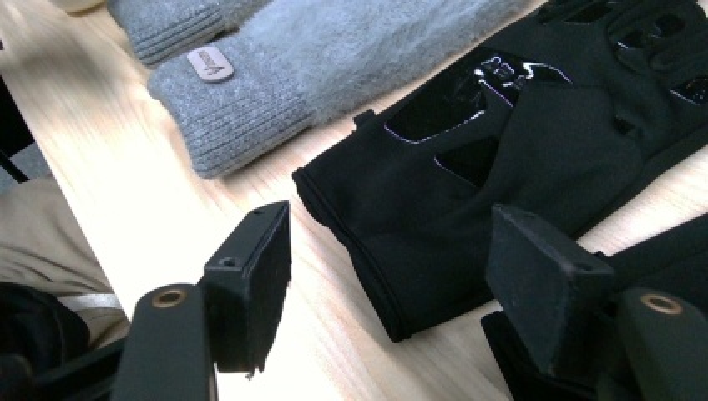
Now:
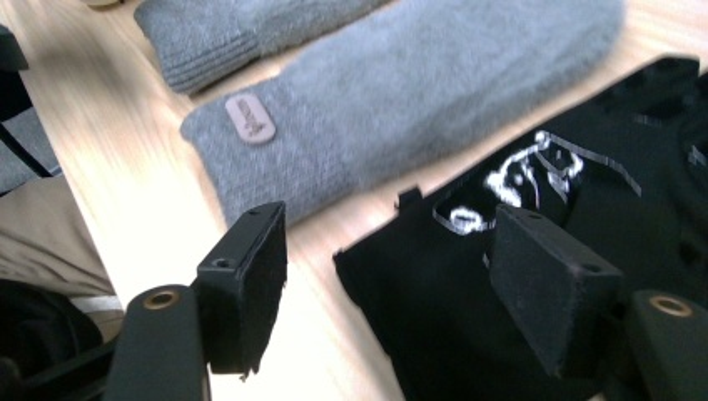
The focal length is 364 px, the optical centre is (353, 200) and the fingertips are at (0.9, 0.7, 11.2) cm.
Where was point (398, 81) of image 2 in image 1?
[346, 17]
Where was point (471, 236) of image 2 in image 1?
[423, 144]
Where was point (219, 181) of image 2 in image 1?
[179, 114]
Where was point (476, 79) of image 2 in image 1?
[418, 9]
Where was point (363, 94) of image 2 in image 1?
[314, 32]
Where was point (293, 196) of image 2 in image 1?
[252, 125]
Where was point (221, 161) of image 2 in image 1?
[181, 97]
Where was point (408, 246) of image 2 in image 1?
[362, 155]
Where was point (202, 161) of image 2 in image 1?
[165, 102]
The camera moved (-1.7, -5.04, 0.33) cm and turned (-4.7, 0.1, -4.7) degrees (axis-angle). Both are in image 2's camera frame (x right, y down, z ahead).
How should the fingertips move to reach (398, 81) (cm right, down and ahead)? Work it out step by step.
In image 1: (346, 17)
Lens distortion: small
With the camera's turn undone = (346, 17) rotated by (4.7, -0.1, 4.7) degrees = (362, -22)
Shift in y = -22 − 81 = -103 px
Pixels from centre = -22 − 200 = -222 px
Depth = (focal length × move down − pixels from centre × move ahead) ÷ shift = (364 × (-5.04) − (-222) × 0.33) ÷ (-103) = (-1834.56 − (-73.26)) ÷ (-103) = -1761.3 ÷ (-103) = 17.1 cm
Right of the camera = (x − centre x) × depth ÷ focal length = (398 − 353) × 17.1 ÷ 364 = 2.1 cm
Down from the camera = (y − centre y) × depth ÷ focal length = (81 − 200) × 17.1 ÷ 364 = -5.6 cm
Offset = (right, down, depth) − fingertips = (2.1, -5.6, 17.1) − (0.9, 0.7, 11.2) = (1.2, -6.3, 5.9) cm
Is that point where the fingertips would close? no
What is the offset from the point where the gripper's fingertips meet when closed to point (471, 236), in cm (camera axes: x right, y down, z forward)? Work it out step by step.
In image 1: (423, 144)
Lens distortion: small
With the camera's turn undone = (423, 144) rotated by (4.7, -0.1, 4.7) degrees = (429, 119)
Shift in y = 119 − 236 = -117 px
Pixels from centre = 119 − 200 = -81 px
Depth = (focal length × move down − pixels from centre × move ahead) ÷ shift = (364 × (-5.04) − (-81) × 0.33) ÷ (-117) = (-1834.56 − (-26.73)) ÷ (-117) = -1807.83 ÷ (-117) = 15.5 cm
Right of the camera = (x − centre x) × depth ÷ focal length = (471 − 353) × 15.5 ÷ 364 = 5.0 cm
Down from the camera = (y − centre y) × depth ÷ focal length = (236 − 200) × 15.5 ÷ 364 = 1.5 cm
Offset = (right, down, depth) − fingertips = (5.0, 1.5, 15.5) − (0.9, 0.7, 11.2) = (4.1, 0.8, 4.3) cm
Is that point where the fingertips would close? no
